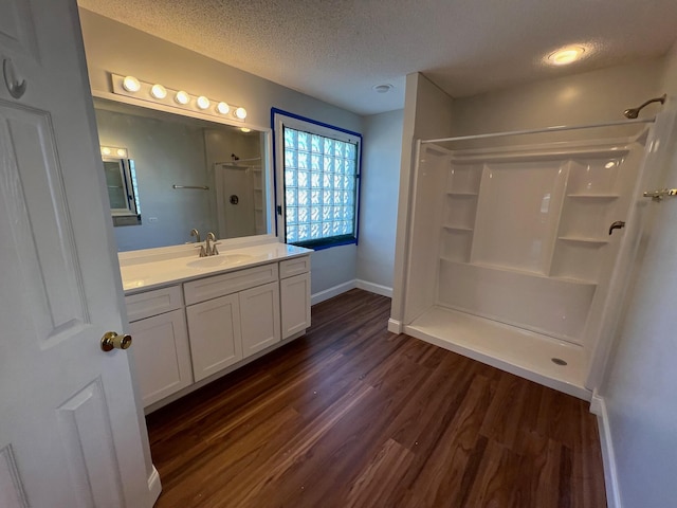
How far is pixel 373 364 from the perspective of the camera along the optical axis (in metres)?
2.24

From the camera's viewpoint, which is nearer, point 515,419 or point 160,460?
point 160,460

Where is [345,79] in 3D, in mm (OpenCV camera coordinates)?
(59, -1486, 2383)

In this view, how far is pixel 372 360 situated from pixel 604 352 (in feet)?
4.98

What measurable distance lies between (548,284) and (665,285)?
1.51m

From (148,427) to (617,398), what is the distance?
263 centimetres

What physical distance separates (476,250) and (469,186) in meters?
0.65

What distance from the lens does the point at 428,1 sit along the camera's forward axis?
4.62 feet

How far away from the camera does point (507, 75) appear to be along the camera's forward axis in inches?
88.2

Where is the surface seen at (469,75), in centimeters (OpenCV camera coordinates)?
(106, -144, 225)

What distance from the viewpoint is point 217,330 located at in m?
1.86

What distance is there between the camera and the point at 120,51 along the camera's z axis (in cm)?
168

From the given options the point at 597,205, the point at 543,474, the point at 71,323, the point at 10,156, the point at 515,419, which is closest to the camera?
the point at 10,156

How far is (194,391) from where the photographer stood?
1.90 metres

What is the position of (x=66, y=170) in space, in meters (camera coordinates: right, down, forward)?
(-0.70, -0.21, 0.72)

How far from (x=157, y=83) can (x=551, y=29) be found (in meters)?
2.43

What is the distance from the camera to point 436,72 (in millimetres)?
2211

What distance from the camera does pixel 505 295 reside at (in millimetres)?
2803

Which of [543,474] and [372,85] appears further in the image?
[372,85]

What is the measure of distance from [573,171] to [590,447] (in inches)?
78.4

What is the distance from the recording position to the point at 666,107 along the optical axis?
1565mm

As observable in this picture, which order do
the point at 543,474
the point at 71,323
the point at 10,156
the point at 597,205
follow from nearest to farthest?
the point at 10,156
the point at 71,323
the point at 543,474
the point at 597,205

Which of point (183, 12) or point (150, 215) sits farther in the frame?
point (150, 215)
